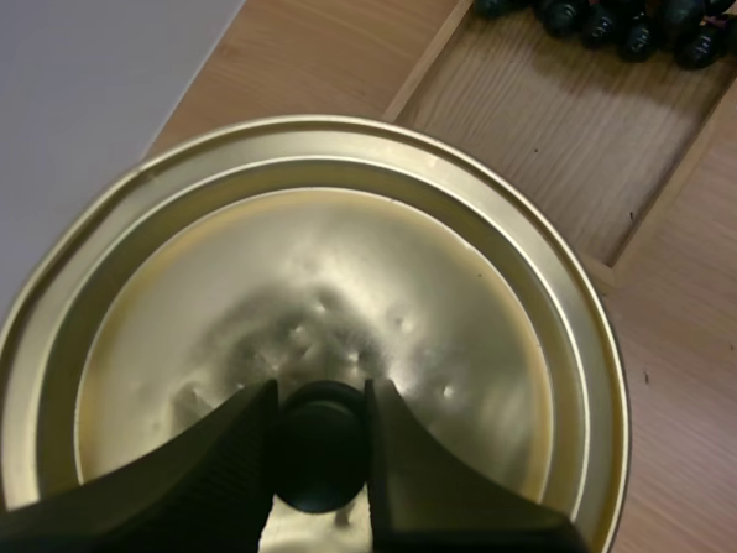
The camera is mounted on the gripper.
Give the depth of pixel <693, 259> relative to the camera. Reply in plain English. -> 25.8cm.
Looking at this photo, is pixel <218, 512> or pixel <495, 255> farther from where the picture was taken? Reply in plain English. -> Looks like pixel <495, 255>.
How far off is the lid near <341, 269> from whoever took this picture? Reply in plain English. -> It's about 14.4cm away.
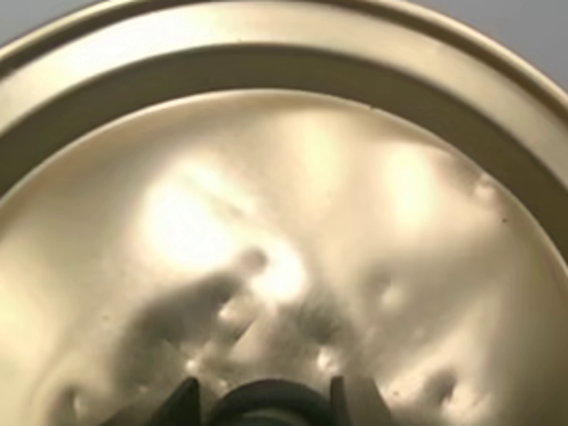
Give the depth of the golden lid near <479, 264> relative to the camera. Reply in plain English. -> 14.0cm.
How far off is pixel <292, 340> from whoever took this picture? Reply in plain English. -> It's about 14.1cm away.
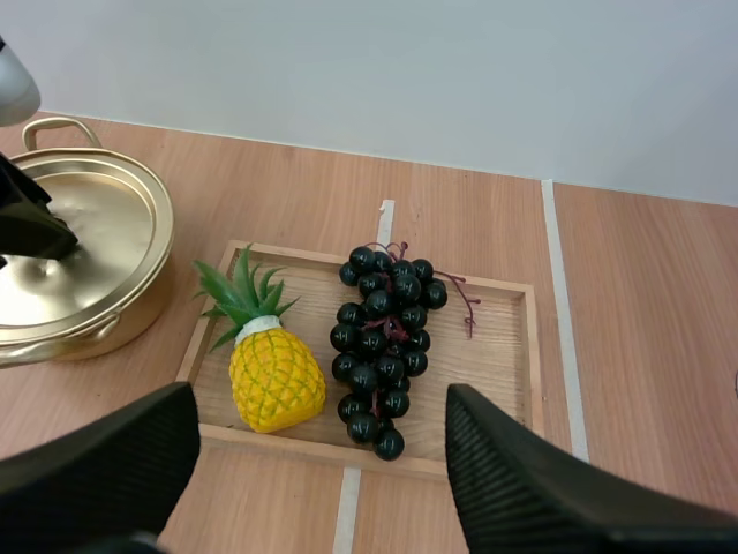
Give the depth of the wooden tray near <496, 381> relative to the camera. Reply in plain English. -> 34.5cm.
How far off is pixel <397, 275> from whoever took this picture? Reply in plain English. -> It's about 33.5cm away.
